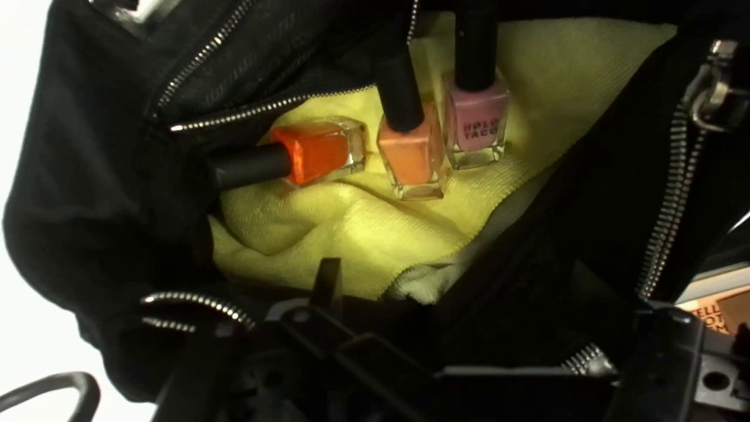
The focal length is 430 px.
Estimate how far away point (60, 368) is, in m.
0.418
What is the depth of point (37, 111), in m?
0.132
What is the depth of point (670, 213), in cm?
13.8
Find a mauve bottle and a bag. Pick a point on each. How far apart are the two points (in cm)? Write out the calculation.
Mauve bottle: pixel (475, 88), depth ~ 19.0 cm
Bag: pixel (641, 201), depth ~ 15.0 cm
Offset across the image ~ 7.0 cm
Depth offset = 19.0 - 15.0 = 4.0 cm
Straight-line distance = sqrt(offset across the image**2 + depth offset**2) = sqrt(7.0**2 + 4.0**2) = 8.1 cm
